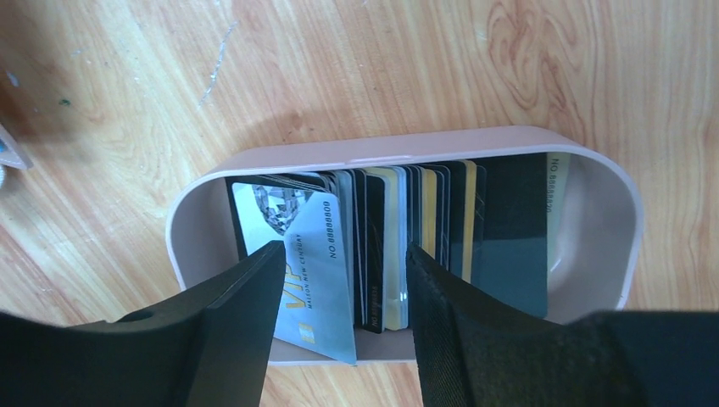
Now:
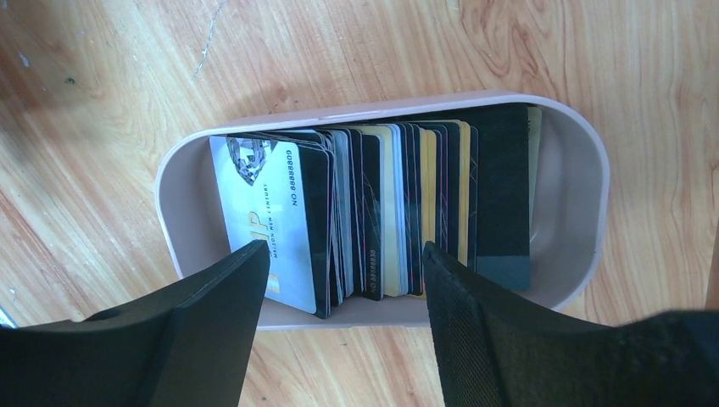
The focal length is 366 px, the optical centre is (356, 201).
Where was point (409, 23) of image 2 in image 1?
[435, 52]
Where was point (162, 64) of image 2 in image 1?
[166, 87]
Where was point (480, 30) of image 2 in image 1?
[508, 61]
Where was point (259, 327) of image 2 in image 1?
[275, 363]
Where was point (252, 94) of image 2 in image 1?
[264, 121]
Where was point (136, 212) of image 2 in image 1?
[139, 237]
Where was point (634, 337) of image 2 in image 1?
on the gripper
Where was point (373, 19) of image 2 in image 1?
[396, 47]
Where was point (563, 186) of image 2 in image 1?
[586, 222]
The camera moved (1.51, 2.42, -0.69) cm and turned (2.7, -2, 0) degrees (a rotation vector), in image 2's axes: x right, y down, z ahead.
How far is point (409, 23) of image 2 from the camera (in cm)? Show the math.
In image 1: (435, 52)
Lens distortion: small
Without the rotation = (435, 52) rotated by (-2.7, 2, 0) degrees = (447, 71)
Shift in y = 71 - 23 = 48 px
Pixels from centre = 71 - 201 = -130 px
Depth = (focal length · move down - pixels from centre · move ahead) / shift = (366 · 2.42 - (-130) · (-0.69)) / 48 = (885.72 - 89.7) / 48 = 796.02 / 48 = 16.6 cm
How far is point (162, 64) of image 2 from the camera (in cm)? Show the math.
In image 1: (166, 87)
Lens distortion: small
Without the rotation = (166, 87) rotated by (-2.7, 2, 0) degrees = (184, 107)
Shift in y = 107 - 64 = 43 px
Pixels from centre = 107 - 201 = -94 px
Depth = (focal length · move down - pixels from centre · move ahead) / shift = (366 · 2.42 - (-94) · (-0.69)) / 43 = (885.72 - 64.86) / 43 = 820.86 / 43 = 19.1 cm
